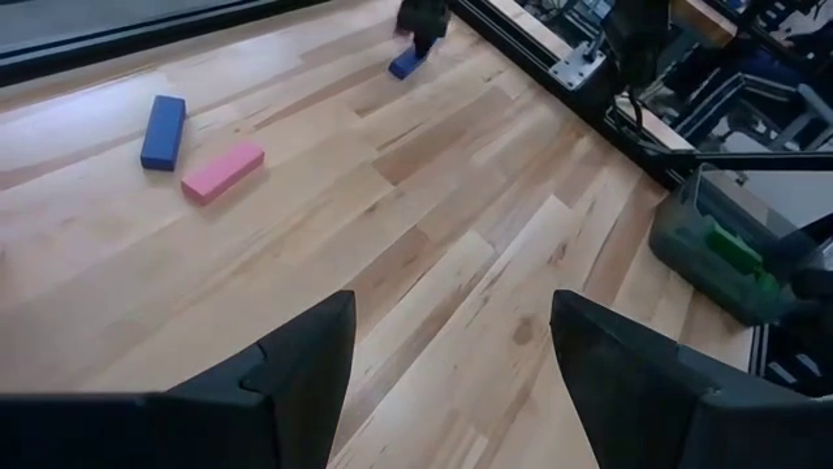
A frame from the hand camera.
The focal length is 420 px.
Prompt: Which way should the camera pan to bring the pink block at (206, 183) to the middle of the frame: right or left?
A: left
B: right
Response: A

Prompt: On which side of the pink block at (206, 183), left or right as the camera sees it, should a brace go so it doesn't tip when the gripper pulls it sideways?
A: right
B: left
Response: A

